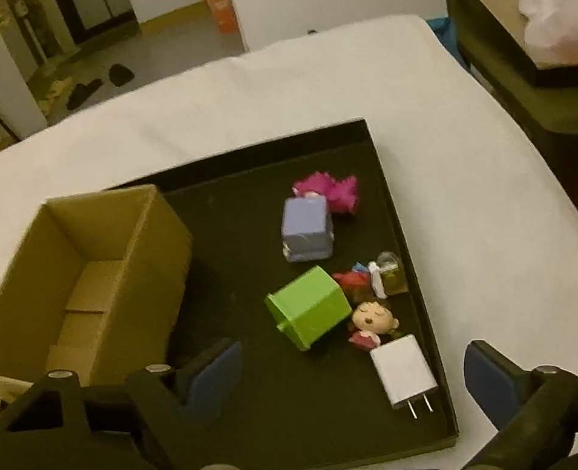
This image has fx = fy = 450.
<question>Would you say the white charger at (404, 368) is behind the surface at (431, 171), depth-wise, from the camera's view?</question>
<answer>no</answer>
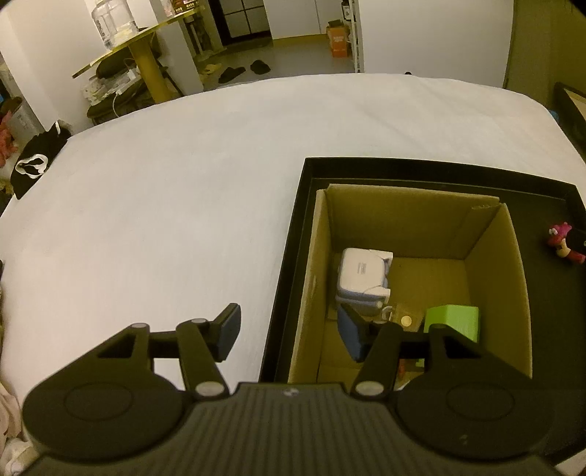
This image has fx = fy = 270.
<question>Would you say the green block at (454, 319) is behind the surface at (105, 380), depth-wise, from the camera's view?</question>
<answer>yes</answer>
